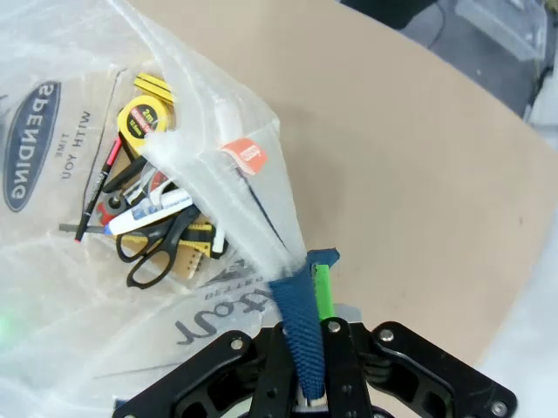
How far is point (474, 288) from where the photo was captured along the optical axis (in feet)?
1.351

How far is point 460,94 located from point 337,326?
406 mm

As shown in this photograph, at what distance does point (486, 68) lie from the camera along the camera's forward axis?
1.185 metres

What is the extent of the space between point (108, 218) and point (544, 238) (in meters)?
0.654

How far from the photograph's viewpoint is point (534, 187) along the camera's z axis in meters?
0.393

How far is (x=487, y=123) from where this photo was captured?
1.227 feet

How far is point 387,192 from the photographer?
1.250 feet

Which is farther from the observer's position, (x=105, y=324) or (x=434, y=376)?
(x=105, y=324)

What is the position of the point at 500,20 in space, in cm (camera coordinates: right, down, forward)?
(103.7, -91.6, 101.6)

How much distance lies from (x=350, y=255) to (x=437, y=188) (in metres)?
0.147

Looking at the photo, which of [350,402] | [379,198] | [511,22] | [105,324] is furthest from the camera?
[511,22]

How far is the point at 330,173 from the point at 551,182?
15.87 inches

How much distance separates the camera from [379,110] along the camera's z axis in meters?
0.365

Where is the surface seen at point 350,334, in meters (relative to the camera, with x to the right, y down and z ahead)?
(0.023, 0.039, 0.098)

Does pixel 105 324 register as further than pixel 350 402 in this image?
Yes

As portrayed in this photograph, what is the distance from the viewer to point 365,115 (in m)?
0.365

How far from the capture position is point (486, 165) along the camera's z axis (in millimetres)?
383

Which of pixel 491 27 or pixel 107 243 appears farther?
pixel 491 27

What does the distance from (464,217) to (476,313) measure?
0.547ft

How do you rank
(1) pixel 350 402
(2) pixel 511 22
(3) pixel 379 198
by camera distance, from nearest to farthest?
(1) pixel 350 402 → (3) pixel 379 198 → (2) pixel 511 22

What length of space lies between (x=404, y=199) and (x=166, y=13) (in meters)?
0.391

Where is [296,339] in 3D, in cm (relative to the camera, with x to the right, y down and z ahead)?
(0.5, 3.9, 9.4)

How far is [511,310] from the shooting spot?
42.5 cm
